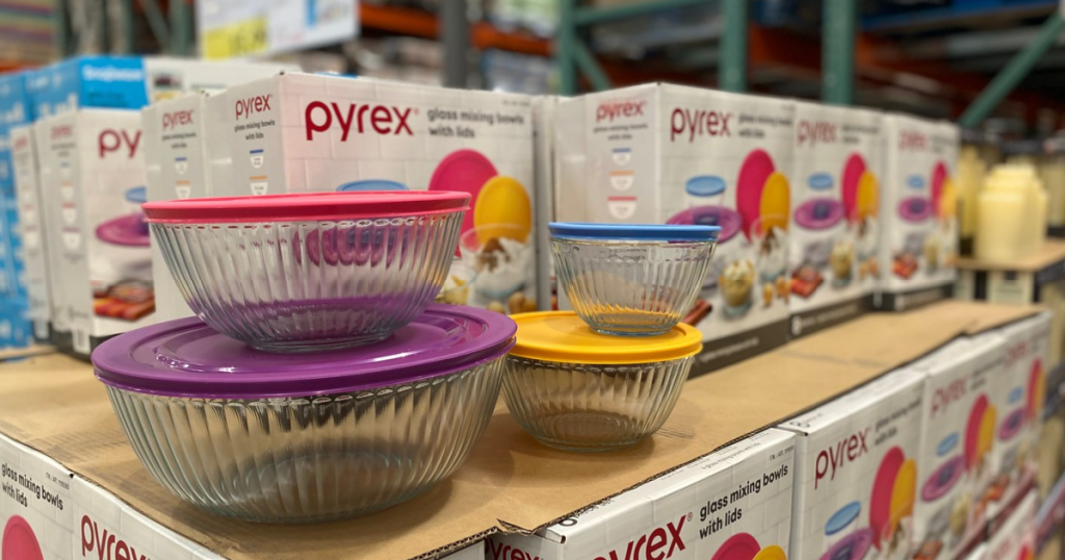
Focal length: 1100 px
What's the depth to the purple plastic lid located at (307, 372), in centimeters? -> 73.3 centimeters
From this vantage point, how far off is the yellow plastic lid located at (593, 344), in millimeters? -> 955 millimeters
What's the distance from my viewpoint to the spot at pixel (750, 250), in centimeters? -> 132.1 centimeters
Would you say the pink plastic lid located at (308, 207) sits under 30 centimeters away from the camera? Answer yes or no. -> no
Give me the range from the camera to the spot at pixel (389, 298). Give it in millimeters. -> 816 millimeters
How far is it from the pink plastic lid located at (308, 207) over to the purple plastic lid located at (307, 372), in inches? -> 4.4 inches
